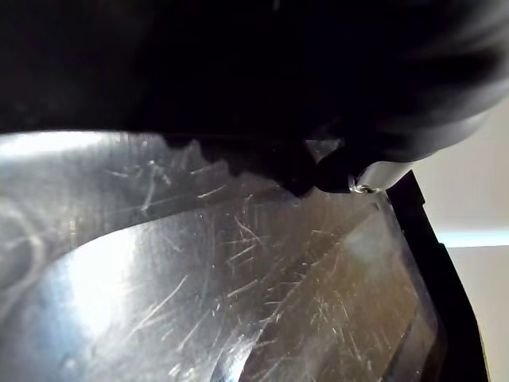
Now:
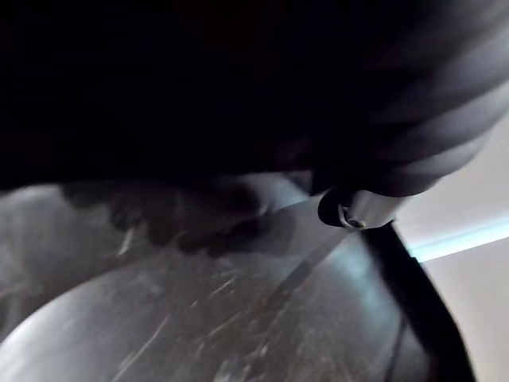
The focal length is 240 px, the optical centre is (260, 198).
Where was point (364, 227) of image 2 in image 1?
on the gripper
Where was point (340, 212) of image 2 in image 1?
on the gripper
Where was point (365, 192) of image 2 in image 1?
on the gripper
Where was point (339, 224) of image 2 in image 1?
on the gripper
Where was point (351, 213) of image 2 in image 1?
on the gripper
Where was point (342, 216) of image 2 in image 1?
on the gripper
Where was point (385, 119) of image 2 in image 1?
on the gripper
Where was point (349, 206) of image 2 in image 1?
on the gripper
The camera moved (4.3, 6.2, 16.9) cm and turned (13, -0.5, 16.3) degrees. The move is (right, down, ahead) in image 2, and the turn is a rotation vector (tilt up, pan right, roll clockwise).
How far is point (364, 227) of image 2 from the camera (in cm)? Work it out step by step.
Match in image 1: it moves with the camera, so can't triangulate
Depth ≈ 11.6 cm
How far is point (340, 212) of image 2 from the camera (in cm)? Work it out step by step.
Match in image 1: it moves with the camera, so can't triangulate
Depth ≈ 11.5 cm
